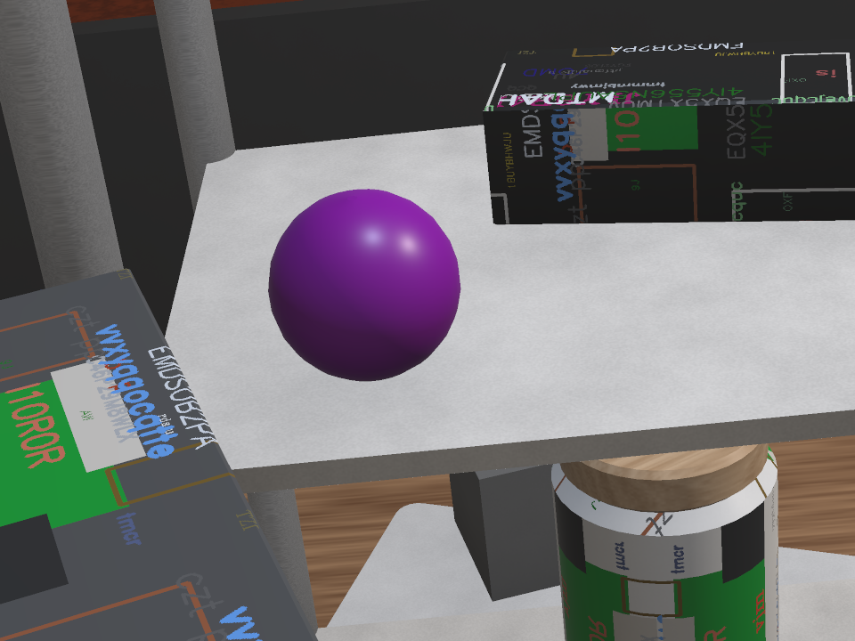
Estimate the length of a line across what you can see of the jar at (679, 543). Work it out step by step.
Real size ~ 6.8 cm
Edge pixels: (556, 546), (778, 542)
Size in pixels = sqrt((778 - 556)**2 + (546 - 542)**2) = 222 px
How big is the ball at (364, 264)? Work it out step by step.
Real size ~ 4.6 cm
Edge pixels: (364, 189), (364, 380)
Size in pixels = 380 - 189 = 191 px
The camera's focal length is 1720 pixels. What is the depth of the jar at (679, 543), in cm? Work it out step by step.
Depth = focal length * real size / size in pixels = 1720 * 6.8 / 222 = 52.7 cm
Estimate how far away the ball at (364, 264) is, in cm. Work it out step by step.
Depth = focal length * real size / size in pixels = 1720 * 4.6 / 191 = 41.4 cm
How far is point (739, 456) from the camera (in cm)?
50.4
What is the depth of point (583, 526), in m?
0.518
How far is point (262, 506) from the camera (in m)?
0.621
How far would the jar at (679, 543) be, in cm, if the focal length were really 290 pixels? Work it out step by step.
Depth = focal length * real size / size in pixels = 290 * 6.8 / 222 = 8.9 cm
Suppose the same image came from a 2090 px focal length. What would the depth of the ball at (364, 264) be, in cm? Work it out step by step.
Depth = focal length * real size / size in pixels = 2090 * 4.6 / 191 = 50.3 cm
